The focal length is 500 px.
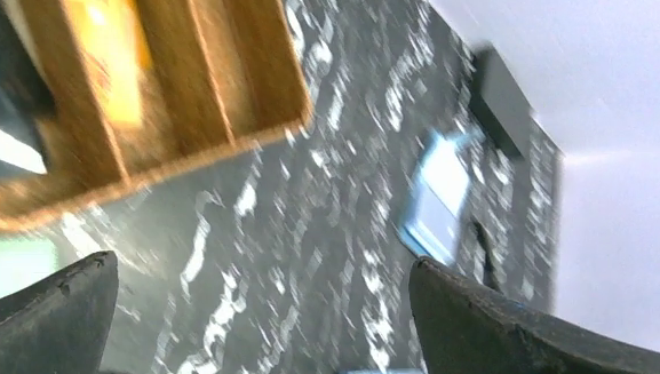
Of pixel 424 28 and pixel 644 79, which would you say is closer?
pixel 424 28

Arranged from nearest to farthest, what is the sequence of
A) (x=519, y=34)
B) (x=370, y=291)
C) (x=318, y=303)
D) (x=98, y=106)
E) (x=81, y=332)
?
1. (x=81, y=332)
2. (x=98, y=106)
3. (x=318, y=303)
4. (x=370, y=291)
5. (x=519, y=34)

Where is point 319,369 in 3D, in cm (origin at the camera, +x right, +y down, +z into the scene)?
(-1.0, 17.4, 46.6)

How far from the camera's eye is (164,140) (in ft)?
1.19

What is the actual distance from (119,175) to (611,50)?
71.5 centimetres

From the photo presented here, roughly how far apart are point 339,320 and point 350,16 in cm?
32.4

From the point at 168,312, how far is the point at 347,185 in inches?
9.27

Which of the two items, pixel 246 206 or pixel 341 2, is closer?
pixel 246 206

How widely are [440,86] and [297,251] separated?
1.131ft

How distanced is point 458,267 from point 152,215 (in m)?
0.45

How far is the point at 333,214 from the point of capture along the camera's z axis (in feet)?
1.65

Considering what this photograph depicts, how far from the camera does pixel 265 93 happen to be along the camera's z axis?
16.27 inches

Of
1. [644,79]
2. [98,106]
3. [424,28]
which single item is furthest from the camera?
[644,79]

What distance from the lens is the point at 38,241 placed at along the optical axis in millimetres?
276

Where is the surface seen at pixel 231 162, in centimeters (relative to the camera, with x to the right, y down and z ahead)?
(-8.3, -2.0, 41.1)

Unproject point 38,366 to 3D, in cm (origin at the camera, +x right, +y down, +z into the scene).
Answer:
(-5.8, 3.6, 9.1)

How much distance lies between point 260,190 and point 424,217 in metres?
0.24

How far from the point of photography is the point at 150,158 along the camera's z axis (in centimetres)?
35.1

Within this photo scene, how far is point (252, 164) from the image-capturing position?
427mm

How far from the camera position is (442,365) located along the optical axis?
12.4 centimetres

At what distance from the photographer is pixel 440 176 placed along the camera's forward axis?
644mm

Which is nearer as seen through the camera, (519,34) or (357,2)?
(357,2)

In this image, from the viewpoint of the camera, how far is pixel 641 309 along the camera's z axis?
87.3 centimetres
